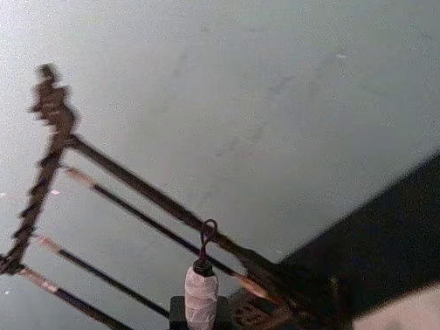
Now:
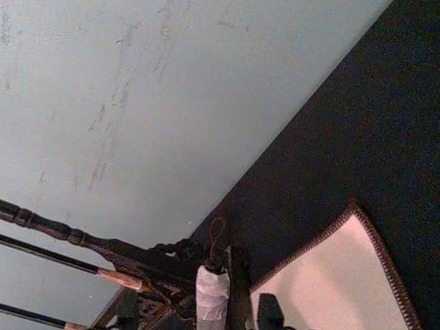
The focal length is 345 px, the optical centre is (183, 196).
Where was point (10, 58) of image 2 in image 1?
[174, 88]
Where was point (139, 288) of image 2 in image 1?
[262, 296]
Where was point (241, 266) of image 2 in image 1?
[344, 297]
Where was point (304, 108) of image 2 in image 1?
[420, 169]
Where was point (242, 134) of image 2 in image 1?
[353, 182]
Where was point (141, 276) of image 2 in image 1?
[266, 286]
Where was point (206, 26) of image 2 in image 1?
[349, 88]
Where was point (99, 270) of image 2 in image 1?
[233, 273]
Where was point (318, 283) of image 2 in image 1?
[435, 322]
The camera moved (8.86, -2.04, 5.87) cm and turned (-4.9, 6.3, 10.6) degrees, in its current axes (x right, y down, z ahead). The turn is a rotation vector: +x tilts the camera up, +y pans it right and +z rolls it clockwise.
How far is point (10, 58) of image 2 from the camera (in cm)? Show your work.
Match in image 1: (174, 88)
Lens distortion: small
Without the rotation = (174, 88) rotated by (4.9, -6.3, -10.6) degrees = (112, 60)
Disparity in x = 112 - 10 = 102 px
Pixels from centre = 112 - 183 = -71 px
Depth = (focal length * move right - pixels from centre * move ahead) / disparity = (345 * 8.86 - (-71) * 5.87) / 102 = (3056.7 - (-416.77)) / 102 = 3473.47 / 102 = 34.1 cm
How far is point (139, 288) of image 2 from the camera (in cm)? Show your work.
Match in image 1: (262, 296)
Lens distortion: small
Without the rotation = (262, 296) rotated by (4.9, -6.3, -10.6) degrees = (236, 251)
Disparity in x = 236 - 139 = 97 px
Pixels from centre = 236 - 183 = 53 px
Depth = (focal length * move right - pixels from centre * move ahead) / disparity = (345 * 8.86 - 53 * 5.87) / 97 = (3056.7 - 311.11) / 97 = 2745.59 / 97 = 28.3 cm
